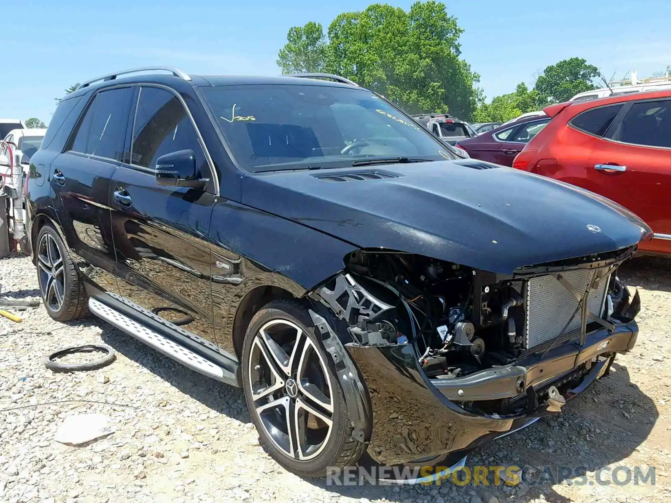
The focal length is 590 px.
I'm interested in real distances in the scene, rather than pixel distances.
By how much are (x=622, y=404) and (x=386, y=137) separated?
2.15 m

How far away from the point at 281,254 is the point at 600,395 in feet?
7.30

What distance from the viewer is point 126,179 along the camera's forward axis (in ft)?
12.4

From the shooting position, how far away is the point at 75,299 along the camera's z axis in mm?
4872

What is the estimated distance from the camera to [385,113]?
414 centimetres

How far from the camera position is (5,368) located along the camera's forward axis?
4.22 m

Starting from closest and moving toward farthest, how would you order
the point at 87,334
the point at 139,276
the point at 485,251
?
the point at 485,251 → the point at 139,276 → the point at 87,334

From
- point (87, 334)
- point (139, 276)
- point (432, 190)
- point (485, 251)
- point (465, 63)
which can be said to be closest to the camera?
point (485, 251)

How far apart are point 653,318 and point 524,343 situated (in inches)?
112

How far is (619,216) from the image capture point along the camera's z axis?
286cm

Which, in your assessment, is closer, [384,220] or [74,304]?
[384,220]

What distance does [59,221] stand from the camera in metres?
4.75

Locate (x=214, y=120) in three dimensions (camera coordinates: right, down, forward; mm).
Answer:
(-667, -725, 3276)

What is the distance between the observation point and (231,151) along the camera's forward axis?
314cm

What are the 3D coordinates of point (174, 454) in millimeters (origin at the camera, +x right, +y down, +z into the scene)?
(-839, 1056, 3084)

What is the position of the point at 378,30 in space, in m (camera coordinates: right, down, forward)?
(5.28, -26.94, 72.07)

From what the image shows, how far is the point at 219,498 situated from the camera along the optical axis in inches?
106

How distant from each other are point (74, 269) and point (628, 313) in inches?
158

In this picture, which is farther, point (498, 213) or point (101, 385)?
point (101, 385)

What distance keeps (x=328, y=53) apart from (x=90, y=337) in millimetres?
73256

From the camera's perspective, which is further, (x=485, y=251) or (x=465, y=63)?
(x=465, y=63)

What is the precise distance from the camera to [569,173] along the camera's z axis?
19.1 ft

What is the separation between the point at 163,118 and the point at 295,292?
5.69 feet
